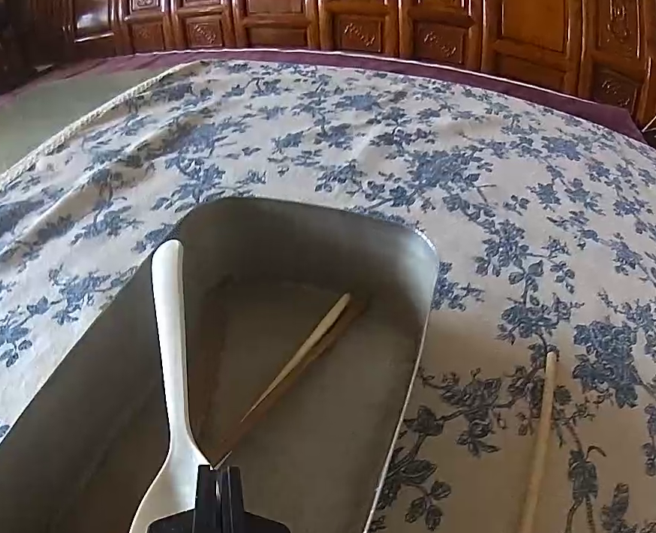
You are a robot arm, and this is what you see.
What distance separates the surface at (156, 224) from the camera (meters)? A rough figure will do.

0.31

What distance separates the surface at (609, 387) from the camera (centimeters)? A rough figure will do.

21

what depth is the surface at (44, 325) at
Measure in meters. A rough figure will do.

0.23

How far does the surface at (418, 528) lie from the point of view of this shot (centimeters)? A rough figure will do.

16

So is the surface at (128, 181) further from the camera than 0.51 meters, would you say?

Nope.

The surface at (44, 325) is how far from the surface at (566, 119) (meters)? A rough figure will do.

0.62

